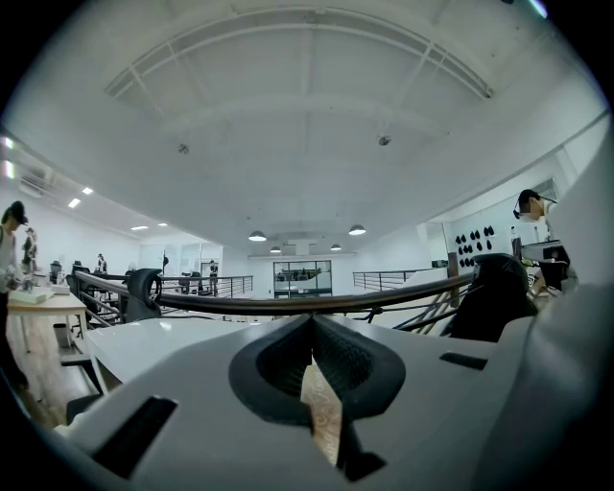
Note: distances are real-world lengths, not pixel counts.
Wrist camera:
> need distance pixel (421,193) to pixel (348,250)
That's roughly 4604 mm.
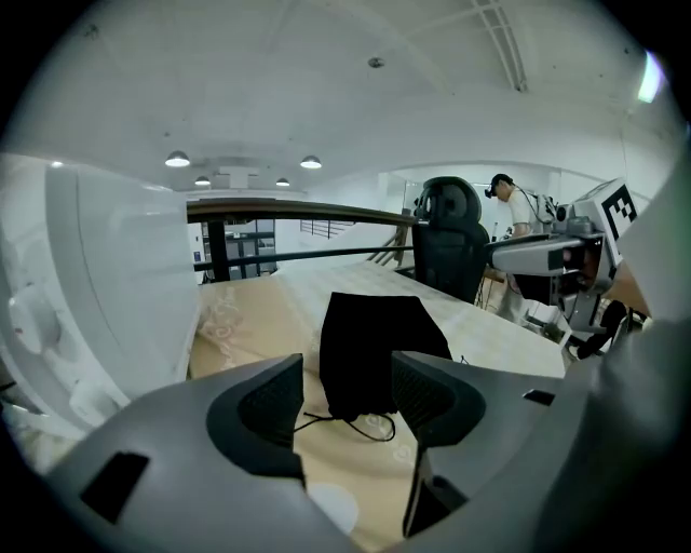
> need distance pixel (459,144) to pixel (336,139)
That's roughly 3011 mm.
